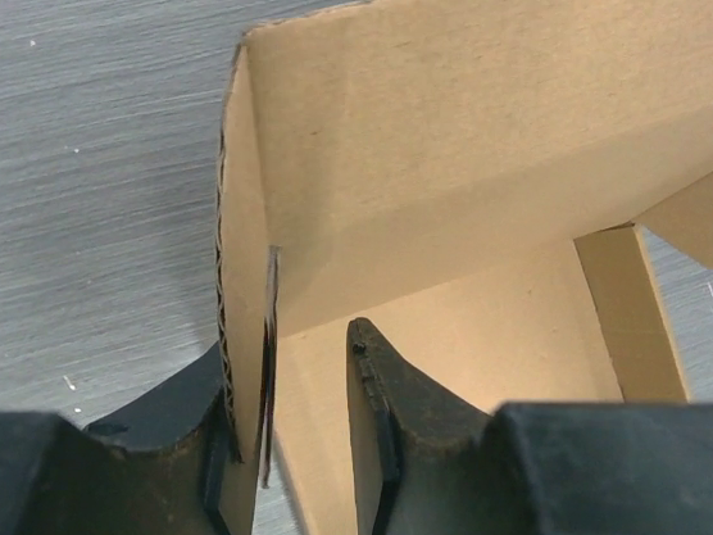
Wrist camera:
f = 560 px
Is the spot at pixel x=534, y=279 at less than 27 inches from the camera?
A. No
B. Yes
B

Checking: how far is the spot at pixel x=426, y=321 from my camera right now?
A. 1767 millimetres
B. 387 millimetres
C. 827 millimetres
B

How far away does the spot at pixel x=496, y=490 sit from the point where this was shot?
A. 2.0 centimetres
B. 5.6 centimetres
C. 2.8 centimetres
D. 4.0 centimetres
D

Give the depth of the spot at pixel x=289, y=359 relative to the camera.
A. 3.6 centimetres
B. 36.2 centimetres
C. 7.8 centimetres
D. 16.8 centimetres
B

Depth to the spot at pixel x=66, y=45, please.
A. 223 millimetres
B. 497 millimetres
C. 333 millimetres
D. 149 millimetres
C

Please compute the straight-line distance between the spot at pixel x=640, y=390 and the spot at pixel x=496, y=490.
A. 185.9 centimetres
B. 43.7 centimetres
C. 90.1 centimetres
B

